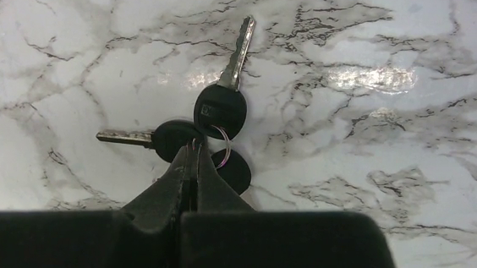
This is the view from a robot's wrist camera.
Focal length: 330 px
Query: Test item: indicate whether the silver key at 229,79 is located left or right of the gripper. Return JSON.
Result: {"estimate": "right"}
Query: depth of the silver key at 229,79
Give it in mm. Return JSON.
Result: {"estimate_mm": 167}
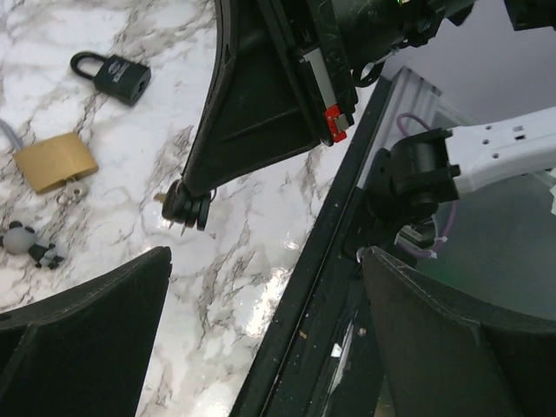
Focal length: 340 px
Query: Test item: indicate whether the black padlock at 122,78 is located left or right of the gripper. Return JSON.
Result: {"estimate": "left"}
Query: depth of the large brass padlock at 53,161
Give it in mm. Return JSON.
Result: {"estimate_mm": 361}
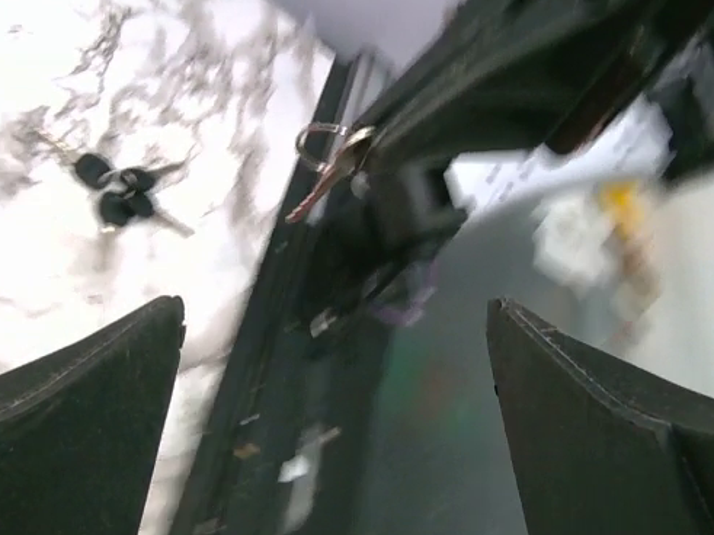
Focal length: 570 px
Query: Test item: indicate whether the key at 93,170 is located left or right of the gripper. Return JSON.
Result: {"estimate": "left"}
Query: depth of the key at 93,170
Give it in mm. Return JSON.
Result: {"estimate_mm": 430}
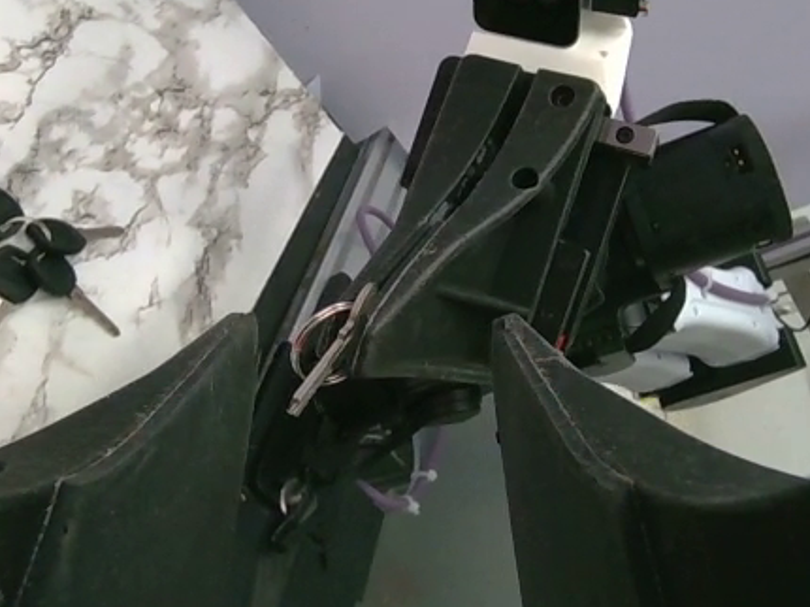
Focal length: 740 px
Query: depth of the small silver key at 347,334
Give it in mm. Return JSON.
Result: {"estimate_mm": 173}
